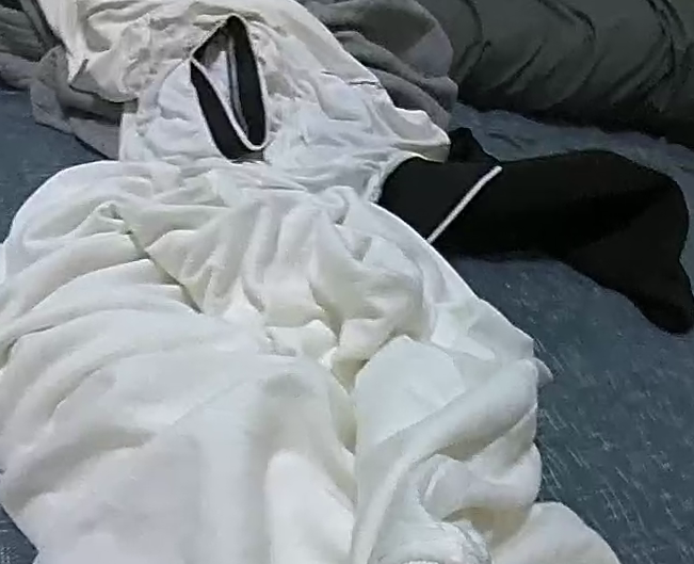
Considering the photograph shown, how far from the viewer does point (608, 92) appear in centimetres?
90.4

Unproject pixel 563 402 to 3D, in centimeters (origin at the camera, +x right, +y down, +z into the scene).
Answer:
(11.7, 6.2, 33.8)

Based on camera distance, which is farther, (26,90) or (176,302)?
(26,90)

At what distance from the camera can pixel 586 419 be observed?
0.33 metres

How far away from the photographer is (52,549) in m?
0.17

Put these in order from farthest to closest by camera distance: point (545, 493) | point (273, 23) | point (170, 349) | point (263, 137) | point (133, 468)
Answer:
point (273, 23), point (263, 137), point (545, 493), point (170, 349), point (133, 468)

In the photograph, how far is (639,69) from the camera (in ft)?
2.95

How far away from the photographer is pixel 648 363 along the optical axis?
0.40 m

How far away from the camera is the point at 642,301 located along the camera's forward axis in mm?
466

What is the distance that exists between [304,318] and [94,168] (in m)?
0.13

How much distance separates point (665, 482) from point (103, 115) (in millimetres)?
501

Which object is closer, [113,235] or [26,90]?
[113,235]

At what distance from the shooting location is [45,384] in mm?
199

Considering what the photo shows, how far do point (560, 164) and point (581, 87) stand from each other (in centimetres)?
50.1

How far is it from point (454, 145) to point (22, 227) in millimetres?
359

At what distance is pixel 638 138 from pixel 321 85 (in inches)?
26.31

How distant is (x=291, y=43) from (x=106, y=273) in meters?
0.31

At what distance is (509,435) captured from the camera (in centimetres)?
17.5

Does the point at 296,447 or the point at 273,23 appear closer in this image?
the point at 296,447

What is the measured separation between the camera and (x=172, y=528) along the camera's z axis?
6.16 inches

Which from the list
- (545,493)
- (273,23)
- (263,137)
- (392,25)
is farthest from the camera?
(392,25)

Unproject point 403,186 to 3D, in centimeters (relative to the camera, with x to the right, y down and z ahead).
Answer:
(3.6, -6.4, 43.2)

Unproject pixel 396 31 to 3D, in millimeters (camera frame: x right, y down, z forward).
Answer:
(42, -238, 585)
